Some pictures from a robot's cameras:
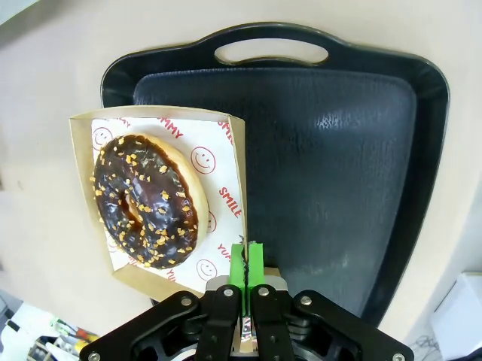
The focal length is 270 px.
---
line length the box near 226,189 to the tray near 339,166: 4.8 inches
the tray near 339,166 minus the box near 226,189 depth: 3.2 inches
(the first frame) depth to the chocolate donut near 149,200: 5.6 inches
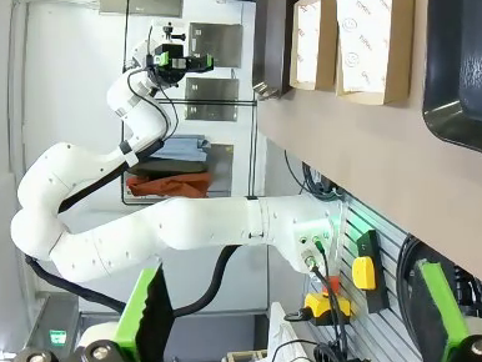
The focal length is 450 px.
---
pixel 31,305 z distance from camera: 172.8 inches
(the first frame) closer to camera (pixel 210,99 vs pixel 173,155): pixel 173,155
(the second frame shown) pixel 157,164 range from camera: 168.2 inches
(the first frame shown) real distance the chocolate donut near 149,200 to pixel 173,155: 1.1 inches
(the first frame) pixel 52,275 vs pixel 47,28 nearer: pixel 47,28
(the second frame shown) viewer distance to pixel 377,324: 30.9 inches
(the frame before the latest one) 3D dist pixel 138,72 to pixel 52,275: 16.2 inches
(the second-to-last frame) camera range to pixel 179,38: 7.9 inches
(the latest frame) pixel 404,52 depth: 16.8 inches
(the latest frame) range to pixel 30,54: 160.7 inches
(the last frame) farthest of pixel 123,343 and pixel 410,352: pixel 410,352
